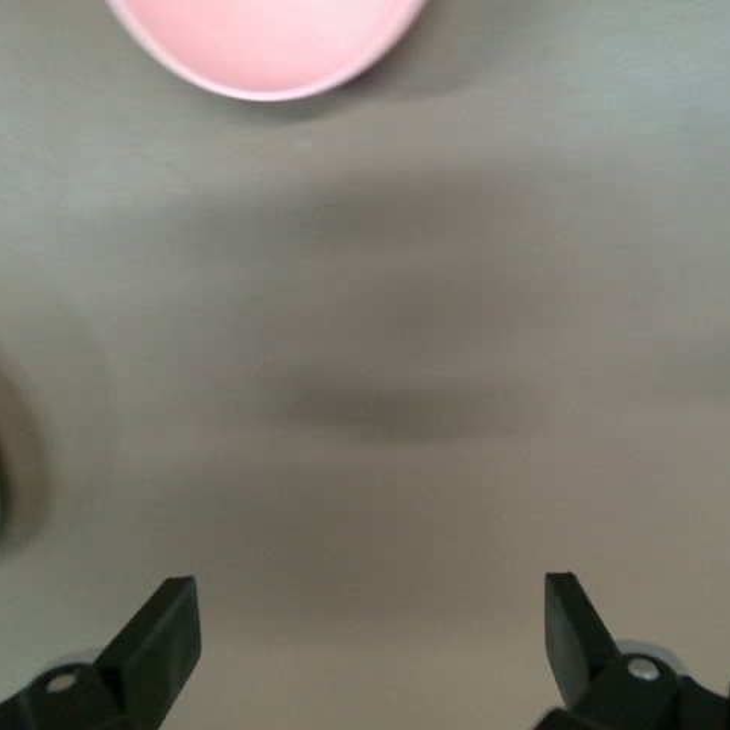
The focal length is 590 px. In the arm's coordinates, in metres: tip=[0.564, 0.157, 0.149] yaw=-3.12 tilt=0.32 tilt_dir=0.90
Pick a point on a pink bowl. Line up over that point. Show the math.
Pink bowl: at (242, 49)
Going straight down, the gripper lands at: (450, 380)
Offset right in the image ≈ -0.084 m
Offset up in the image ≈ 0.152 m
Image right, in the arm's axes = (cos(yaw), sin(yaw)) = (cos(-3.12), sin(-3.12)) = (-1.000, -0.022)
Image up, in the arm's axes = (-sin(yaw), cos(yaw)) = (0.022, -1.000)
Move = offset right × image right + offset up × image up = -0.084 × (-1.000, -0.022) + 0.152 × (0.022, -1.000) = (0.087, -0.150) m
Target = tip + move = (0.564, 0.157) + (0.087, -0.150) = (0.651, 0.007) m
Distance to move = √(0.087² + (-0.150)²) = 0.173 m
Lined up before the move (within 0.02 m)? 0.173 ≥ 0.02, so no
